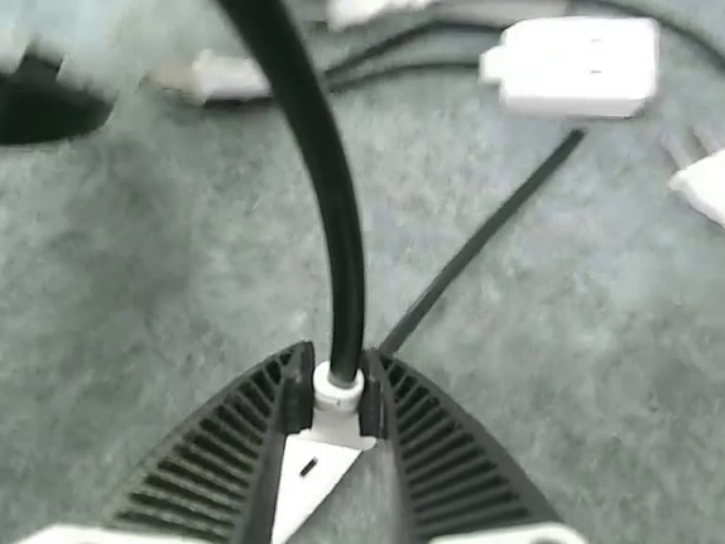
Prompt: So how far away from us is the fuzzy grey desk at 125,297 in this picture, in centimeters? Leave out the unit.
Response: 19.5

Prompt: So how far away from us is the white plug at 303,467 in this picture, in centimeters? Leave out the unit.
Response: 17.5

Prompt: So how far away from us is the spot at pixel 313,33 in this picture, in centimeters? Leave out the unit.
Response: 24.1

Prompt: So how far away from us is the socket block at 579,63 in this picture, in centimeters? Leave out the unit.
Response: 20.8

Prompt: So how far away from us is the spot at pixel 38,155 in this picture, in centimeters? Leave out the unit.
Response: 21.3

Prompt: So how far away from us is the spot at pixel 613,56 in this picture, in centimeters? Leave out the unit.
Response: 20.6

